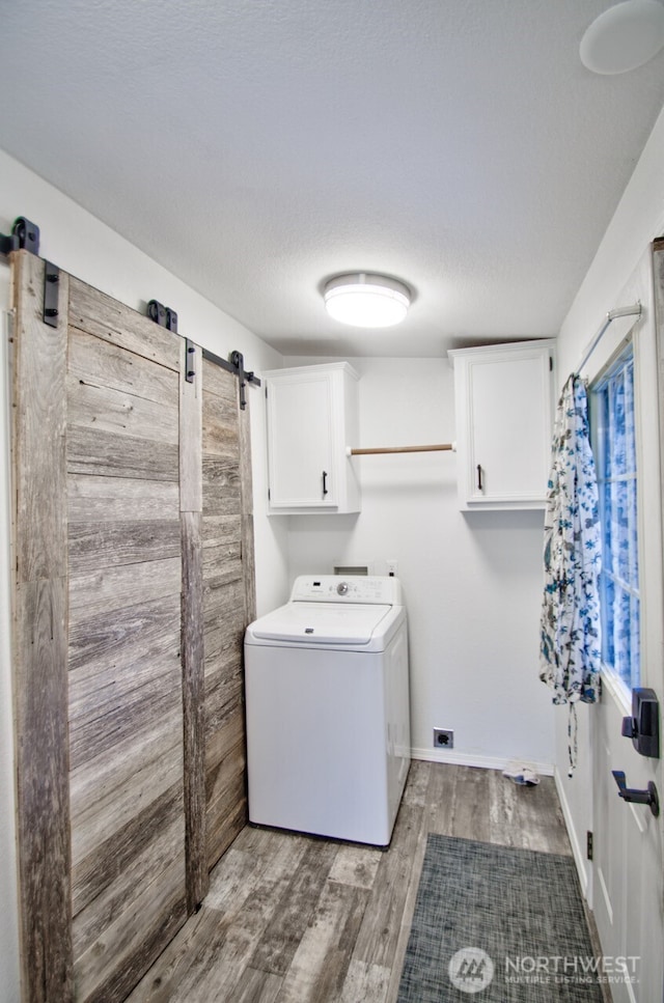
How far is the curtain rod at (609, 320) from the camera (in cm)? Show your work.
Edge pixels: (573, 374), (642, 308)
Real size ~ 20.3 cm
Size in the image = sqrt((642 - 573)**2 + (374 - 308)**2) = 95 px
Focal length ~ 500 px
Depth = focal length * real size / size in the image = 500 * 20.3 / 95 = 106.8 cm
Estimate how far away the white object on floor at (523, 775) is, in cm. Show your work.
Edge pixels: (506, 765), (538, 783)
Real size ~ 19.9 cm
Size in the image = sqrt((538 - 506)**2 + (783 - 765)**2) = 37 px
Depth = focal length * real size / size in the image = 500 * 19.9 / 37 = 268.9 cm
